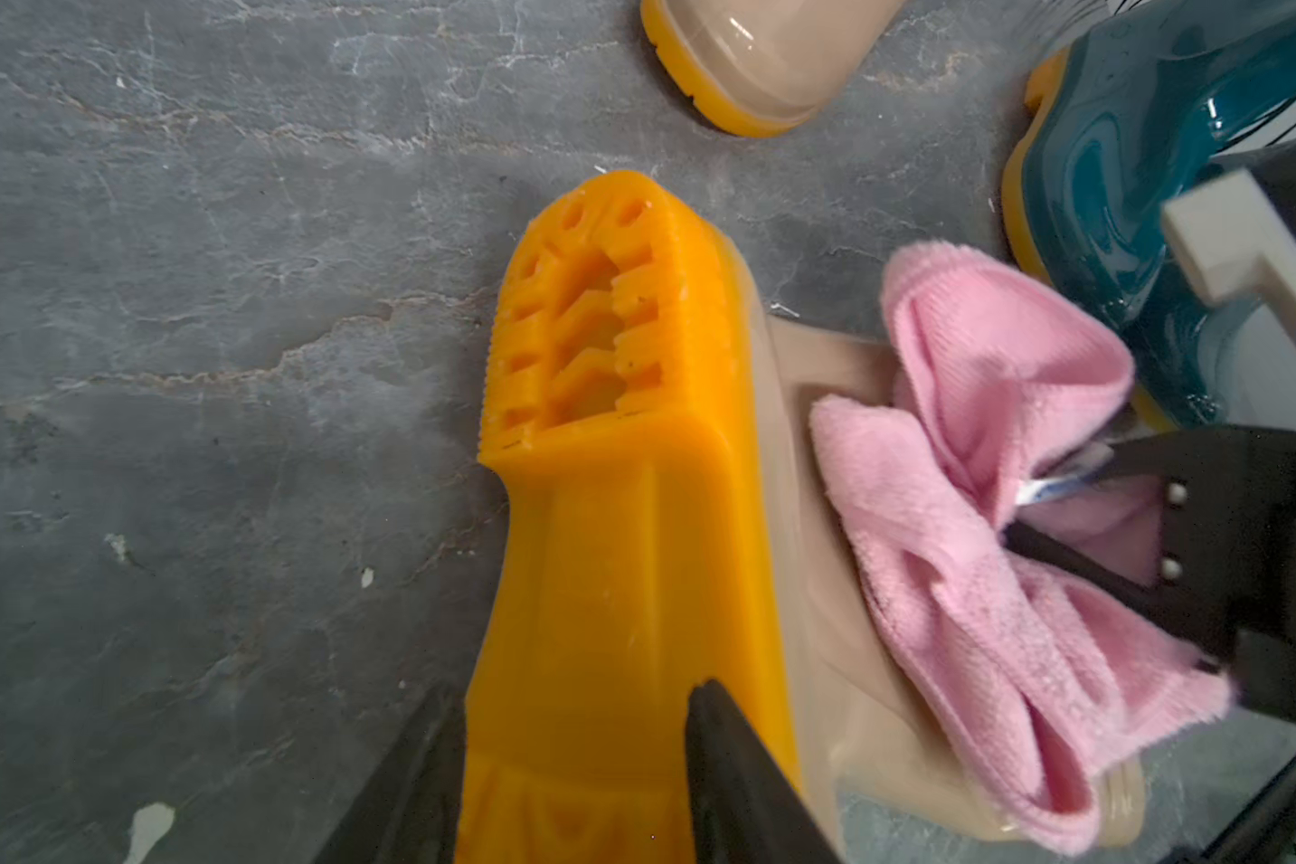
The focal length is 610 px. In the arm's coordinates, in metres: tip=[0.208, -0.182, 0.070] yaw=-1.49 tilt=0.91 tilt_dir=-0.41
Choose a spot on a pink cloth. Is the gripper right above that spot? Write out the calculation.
Pink cloth: at (1052, 680)
Where the gripper would land: (441, 649)
Offset right in the image ~ 0.161 m
Offset up in the image ~ -0.012 m
Image right, in the arm's axes = (cos(yaw), sin(yaw)) = (cos(-1.49), sin(-1.49)) = (0.081, -0.997)
Image up, in the arm's axes = (-sin(yaw), cos(yaw)) = (0.997, 0.081)
Move = offset right * image right + offset up * image up = 0.161 * (0.081, -0.997) + (-0.012) * (0.997, 0.081) = (0.001, -0.161) m
New position = tip + move = (0.208, -0.182) + (0.001, -0.161) = (0.209, -0.343) m
Distance to move = sqrt(0.001**2 + (-0.161)**2) = 0.161 m
Lined up (within 0.02 m)? 0.161 >= 0.02, so no
